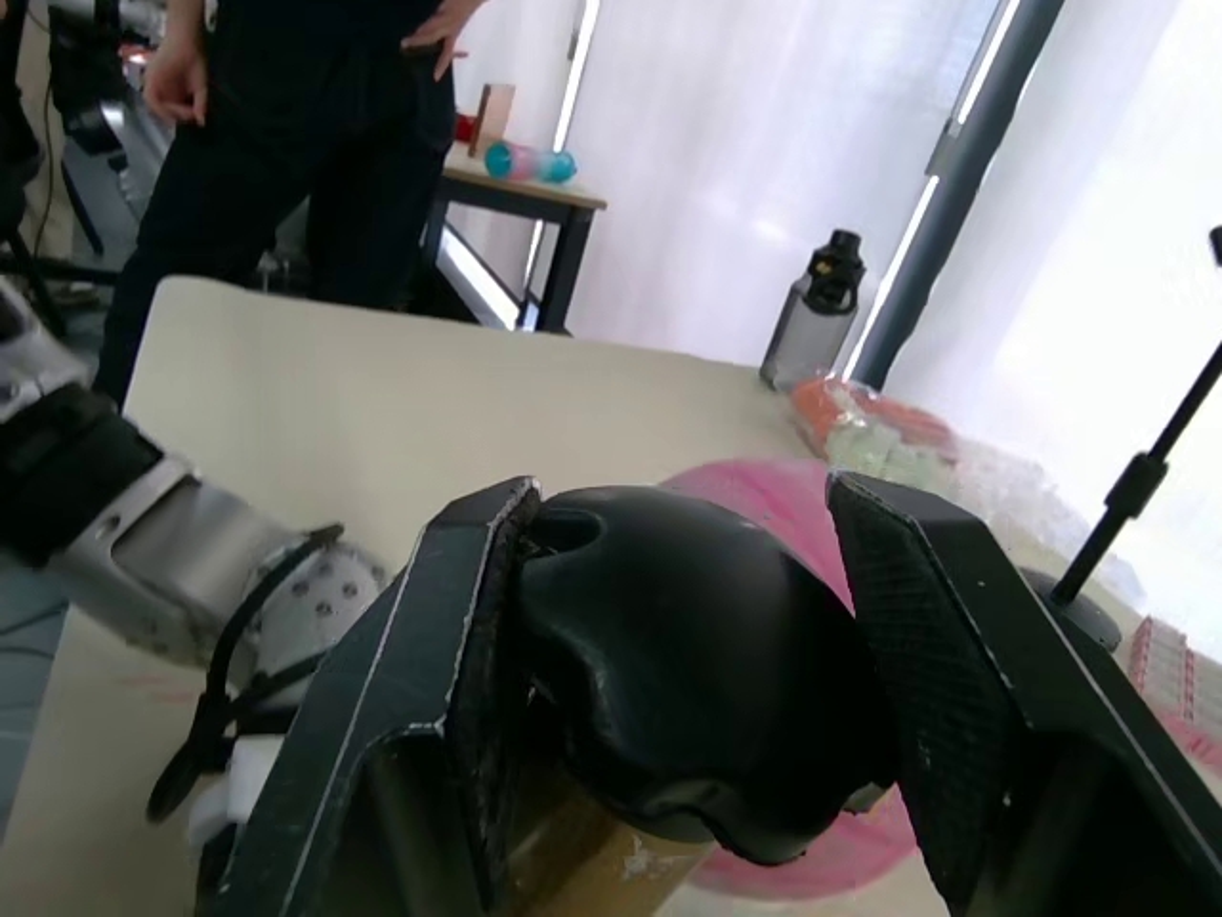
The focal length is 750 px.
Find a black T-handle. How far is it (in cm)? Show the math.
Position in the image: (669, 660)
Opposite edges: (625, 487), (782, 863)
Apparent size = sqrt((782 - 625)^2 + (863 - 487)^2) = 407 px
Actual size ≈ 4.1 cm
Distance = focal length * actual size / apparent size = 750 * 4.1 / 407 = 7.6 cm
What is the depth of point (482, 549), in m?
0.074
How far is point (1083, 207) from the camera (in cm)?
86.4
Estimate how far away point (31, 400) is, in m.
0.253
